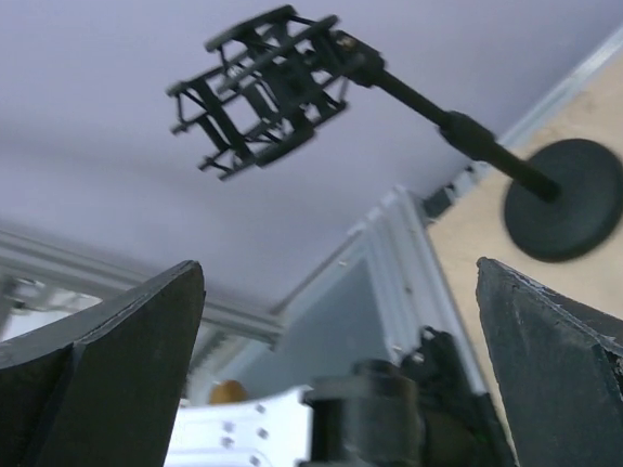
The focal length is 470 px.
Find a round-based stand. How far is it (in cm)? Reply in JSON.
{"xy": [557, 229], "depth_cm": 38.2}
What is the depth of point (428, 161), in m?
0.56
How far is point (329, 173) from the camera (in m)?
0.55
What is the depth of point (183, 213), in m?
0.56
